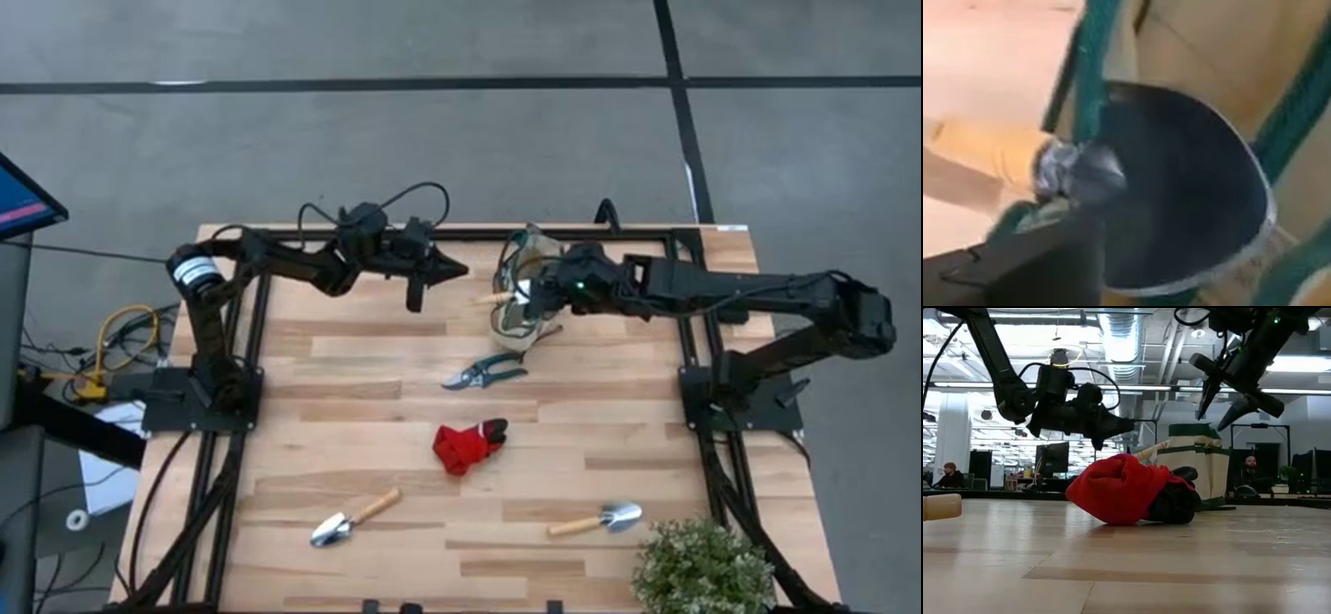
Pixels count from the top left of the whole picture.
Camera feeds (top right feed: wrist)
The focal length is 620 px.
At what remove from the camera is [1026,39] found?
1.135 ft

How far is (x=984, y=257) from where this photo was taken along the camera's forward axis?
0.253ft

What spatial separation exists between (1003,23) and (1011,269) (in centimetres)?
30.5

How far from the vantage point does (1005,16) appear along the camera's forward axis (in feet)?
1.173

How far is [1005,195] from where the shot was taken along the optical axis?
32.9 cm

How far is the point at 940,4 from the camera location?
384 mm

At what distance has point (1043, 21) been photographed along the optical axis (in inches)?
13.52

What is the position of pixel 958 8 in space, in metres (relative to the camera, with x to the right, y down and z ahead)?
(-0.100, -0.086, 0.376)

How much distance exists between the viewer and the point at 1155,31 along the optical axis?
0.630 ft

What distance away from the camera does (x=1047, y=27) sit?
0.341 meters

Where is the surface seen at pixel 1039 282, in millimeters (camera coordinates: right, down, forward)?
(-11, 16, 78)
